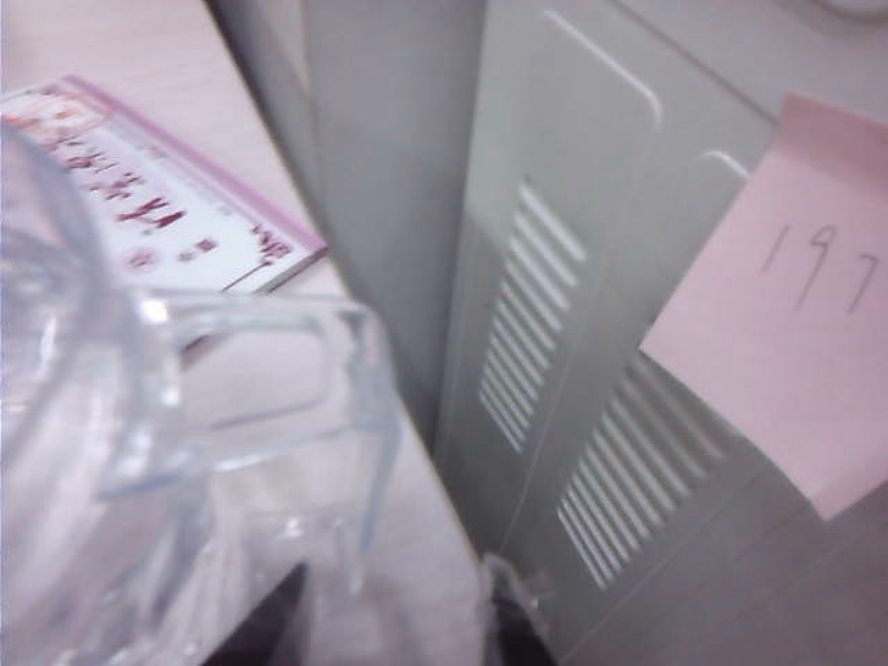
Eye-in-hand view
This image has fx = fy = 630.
lateral move to align with the plastic mug @ 168,459: Left by 6.2 cm.
gripper approach offset of the plastic mug @ 168,459: 5.5 cm.
